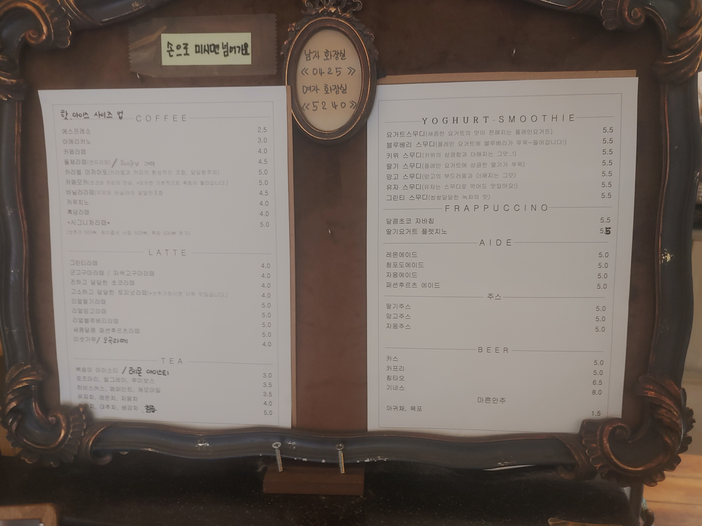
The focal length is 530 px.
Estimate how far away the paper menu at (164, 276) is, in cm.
45.2
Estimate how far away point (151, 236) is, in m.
0.450
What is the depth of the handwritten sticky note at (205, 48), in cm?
43.5
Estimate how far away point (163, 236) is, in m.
0.450
